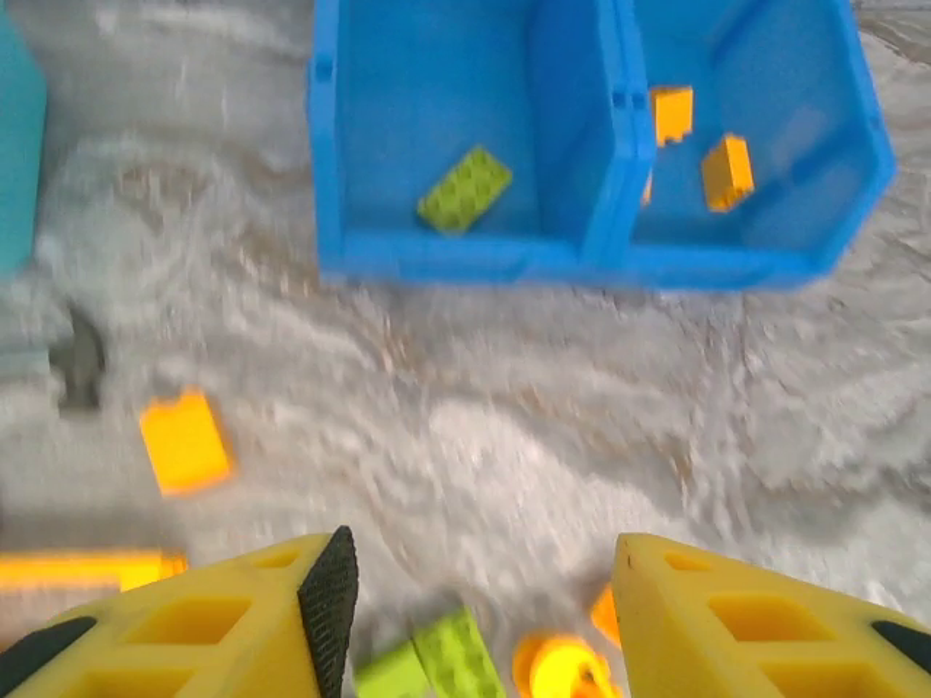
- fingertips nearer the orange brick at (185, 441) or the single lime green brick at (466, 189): orange brick
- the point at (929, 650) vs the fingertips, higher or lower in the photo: lower
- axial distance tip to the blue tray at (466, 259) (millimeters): 230
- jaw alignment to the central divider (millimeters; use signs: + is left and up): (-72, 48)
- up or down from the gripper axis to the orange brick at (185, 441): down
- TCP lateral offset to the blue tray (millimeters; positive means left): 7
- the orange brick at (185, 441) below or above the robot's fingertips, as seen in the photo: above
